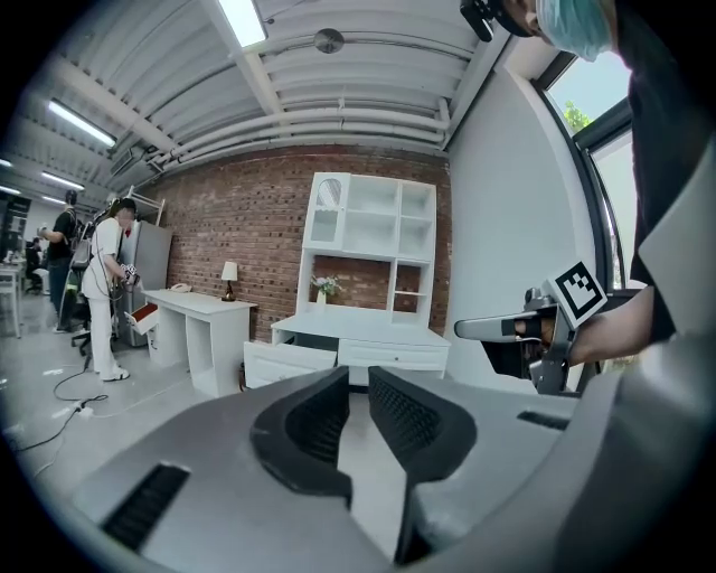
Operator: the spot at pixel (415,174) vs the spot at pixel (483,315), which is further away
Tell me briefly.
Robot: It's the spot at pixel (415,174).
Operator: Which has the lower depth value, the spot at pixel (424,300) or the spot at pixel (330,159)? Tell me briefly.
Robot: That's the spot at pixel (424,300).
Operator: Between the spot at pixel (336,167) and the spot at pixel (465,233), which is at greater depth? Tell me briefly.
Robot: Looks like the spot at pixel (336,167).
Operator: Quick one: depth of the spot at pixel (490,378) (cm)? A rough figure will do. Tell me briefly.
Robot: Somewhere near 84 cm.
